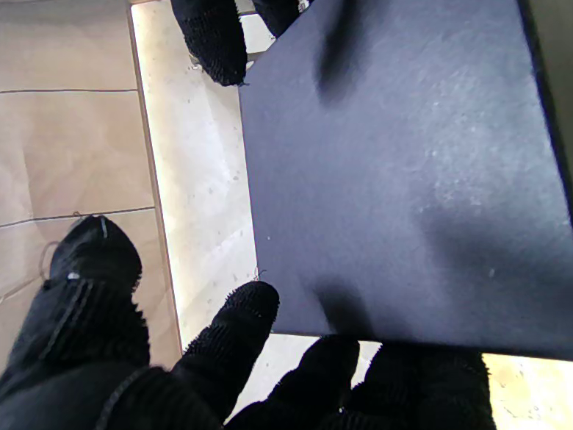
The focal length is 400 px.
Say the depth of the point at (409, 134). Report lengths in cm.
13.8

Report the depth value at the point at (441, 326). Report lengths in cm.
13.2

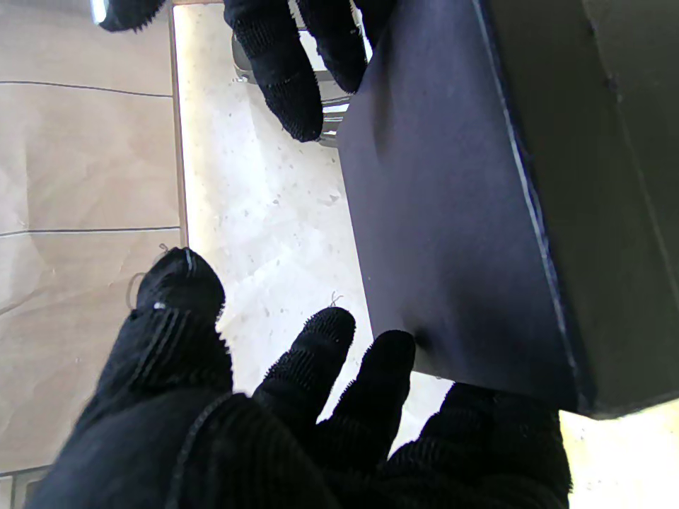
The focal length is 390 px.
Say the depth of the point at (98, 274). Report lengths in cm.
39.0

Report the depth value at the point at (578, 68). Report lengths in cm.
10.9

